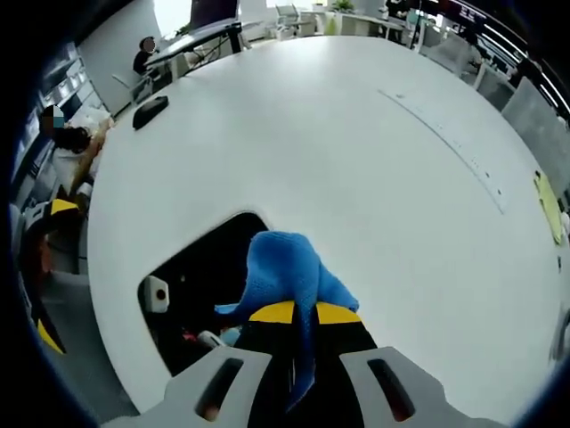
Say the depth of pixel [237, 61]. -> roughly 355 millimeters
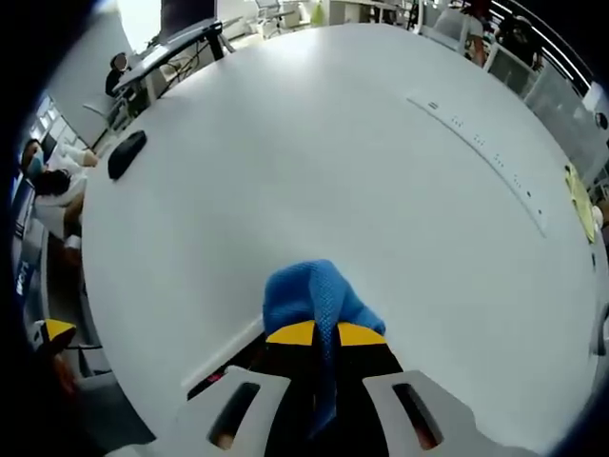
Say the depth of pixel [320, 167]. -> roughly 182 millimeters
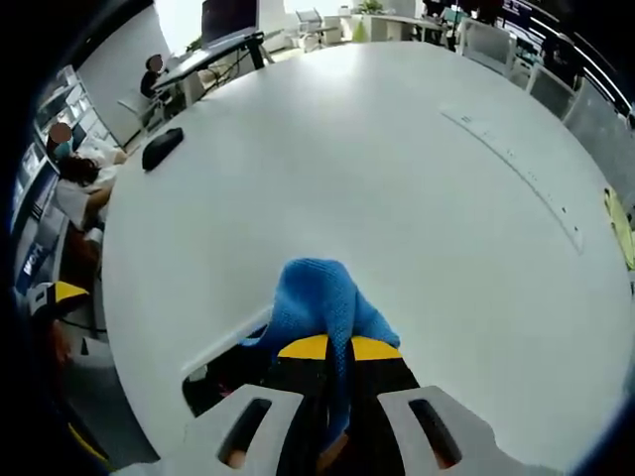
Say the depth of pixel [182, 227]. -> roughly 187 millimeters
